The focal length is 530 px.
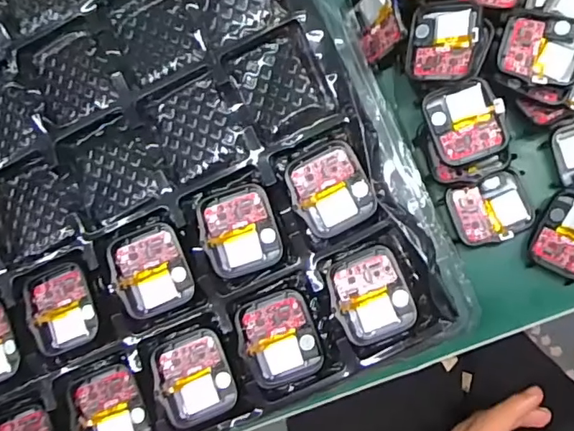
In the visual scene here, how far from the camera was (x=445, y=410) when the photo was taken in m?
0.402

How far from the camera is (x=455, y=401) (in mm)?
404

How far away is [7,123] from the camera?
0.295m

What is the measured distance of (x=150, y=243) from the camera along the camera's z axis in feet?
0.882

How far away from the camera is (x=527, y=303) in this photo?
0.929 ft

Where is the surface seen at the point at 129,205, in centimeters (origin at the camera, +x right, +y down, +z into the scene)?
(-7.9, -0.5, 27.5)

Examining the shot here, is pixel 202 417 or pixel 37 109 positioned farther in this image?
pixel 37 109

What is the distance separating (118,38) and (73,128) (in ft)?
0.175

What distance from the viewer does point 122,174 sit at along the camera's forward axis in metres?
0.278

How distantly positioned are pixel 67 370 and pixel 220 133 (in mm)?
143

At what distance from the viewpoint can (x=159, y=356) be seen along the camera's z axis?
0.882 ft

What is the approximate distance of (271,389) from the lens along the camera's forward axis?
25.8 centimetres

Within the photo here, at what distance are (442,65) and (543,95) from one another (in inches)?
2.21

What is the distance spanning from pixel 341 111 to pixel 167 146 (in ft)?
0.299

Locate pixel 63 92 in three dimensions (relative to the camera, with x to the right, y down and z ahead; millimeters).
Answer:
(-118, -65, 290)

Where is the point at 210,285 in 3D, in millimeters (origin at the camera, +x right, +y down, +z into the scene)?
(-37, 34, 263)

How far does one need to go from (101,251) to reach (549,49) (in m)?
0.251

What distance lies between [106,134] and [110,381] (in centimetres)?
12.7

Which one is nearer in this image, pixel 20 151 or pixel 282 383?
pixel 282 383

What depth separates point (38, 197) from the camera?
0.944ft
